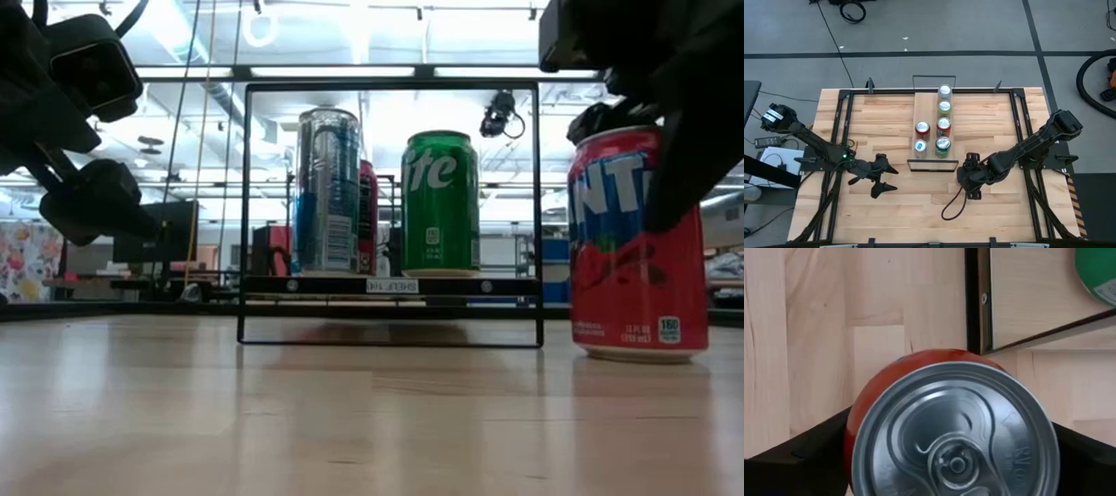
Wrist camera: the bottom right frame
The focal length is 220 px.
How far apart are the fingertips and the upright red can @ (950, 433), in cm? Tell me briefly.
I estimate 4.3 cm.

